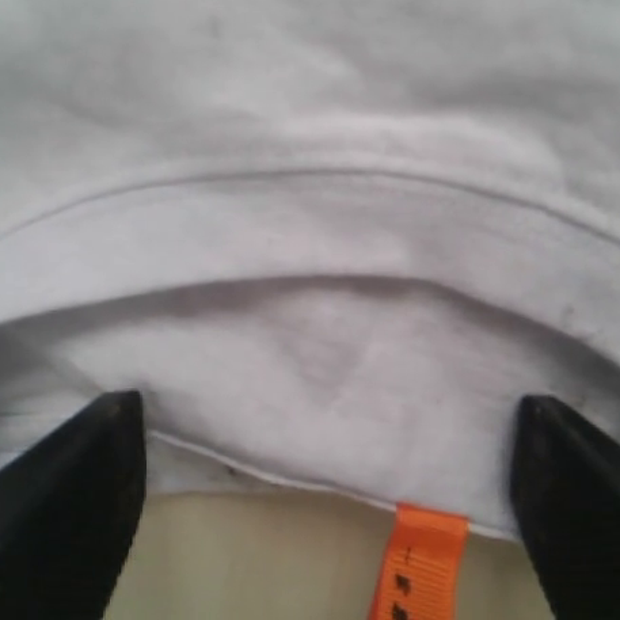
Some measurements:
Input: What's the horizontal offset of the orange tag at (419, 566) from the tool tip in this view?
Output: 0.014 m right
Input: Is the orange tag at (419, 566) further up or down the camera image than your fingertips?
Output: down
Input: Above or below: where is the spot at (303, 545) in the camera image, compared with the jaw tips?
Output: below
